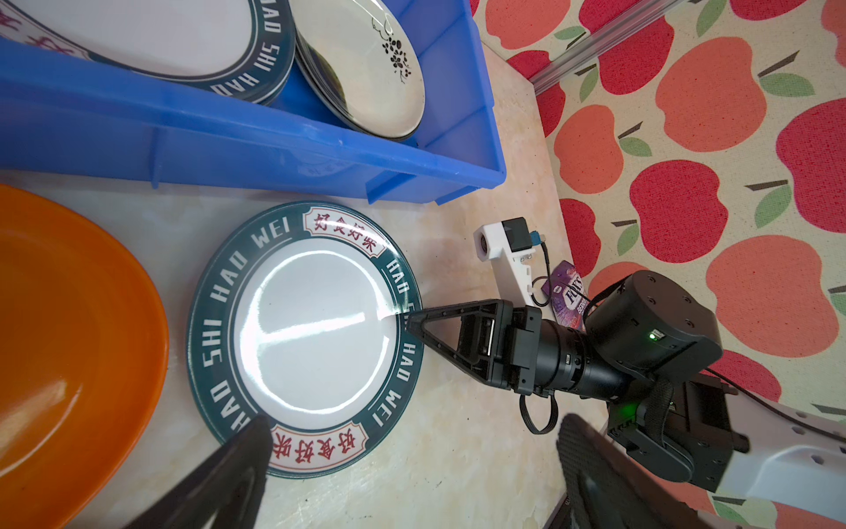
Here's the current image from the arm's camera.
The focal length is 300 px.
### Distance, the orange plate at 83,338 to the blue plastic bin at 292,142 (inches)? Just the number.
5.3

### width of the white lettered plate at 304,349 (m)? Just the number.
0.162

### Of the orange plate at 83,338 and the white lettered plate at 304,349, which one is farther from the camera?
white lettered plate

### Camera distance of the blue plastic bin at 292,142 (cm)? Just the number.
14.1

